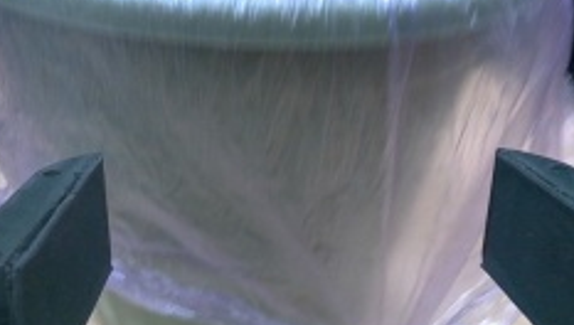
**Question:** How far is pixel <452, 195> from where the picture was taken?
**Answer:** 0.166 m

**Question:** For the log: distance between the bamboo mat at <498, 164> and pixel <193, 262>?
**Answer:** This photo doesn't show any bamboo mat.

